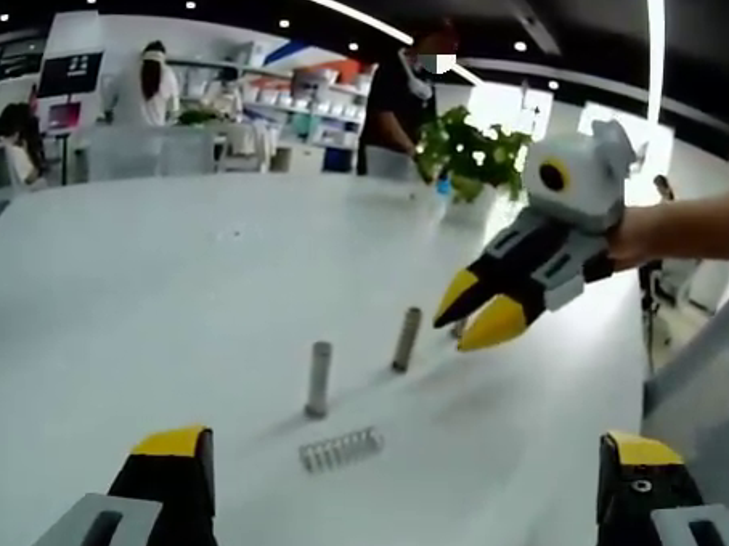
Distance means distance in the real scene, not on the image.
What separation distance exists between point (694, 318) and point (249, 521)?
4808mm

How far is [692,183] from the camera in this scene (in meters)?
2.806

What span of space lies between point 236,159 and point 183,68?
8.041 ft

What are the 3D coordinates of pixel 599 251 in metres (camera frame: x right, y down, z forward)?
(0.165, -0.016, 0.198)

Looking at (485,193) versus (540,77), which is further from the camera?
(540,77)

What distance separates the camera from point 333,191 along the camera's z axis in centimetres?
100.0

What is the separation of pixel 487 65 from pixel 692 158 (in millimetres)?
3473

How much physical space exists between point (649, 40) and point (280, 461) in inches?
173.20

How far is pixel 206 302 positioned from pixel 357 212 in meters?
0.537

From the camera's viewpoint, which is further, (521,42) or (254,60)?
(254,60)

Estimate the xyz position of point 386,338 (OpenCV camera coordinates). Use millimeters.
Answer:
(20, 63, 327)

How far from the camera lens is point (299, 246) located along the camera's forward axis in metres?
0.519

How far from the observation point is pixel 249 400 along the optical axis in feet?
0.718

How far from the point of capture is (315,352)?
197mm

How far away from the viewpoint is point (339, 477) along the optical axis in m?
0.174

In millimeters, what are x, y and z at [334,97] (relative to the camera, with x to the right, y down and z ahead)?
(-515, -2605, 4588)

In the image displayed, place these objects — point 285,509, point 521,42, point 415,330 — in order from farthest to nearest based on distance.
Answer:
1. point 521,42
2. point 415,330
3. point 285,509

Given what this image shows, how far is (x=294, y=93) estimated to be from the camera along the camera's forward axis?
363.6 centimetres

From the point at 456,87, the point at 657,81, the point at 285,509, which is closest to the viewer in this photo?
the point at 285,509

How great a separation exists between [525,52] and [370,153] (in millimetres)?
4072

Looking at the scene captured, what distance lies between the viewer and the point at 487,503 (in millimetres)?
163

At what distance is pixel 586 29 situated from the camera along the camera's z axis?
99.15 inches
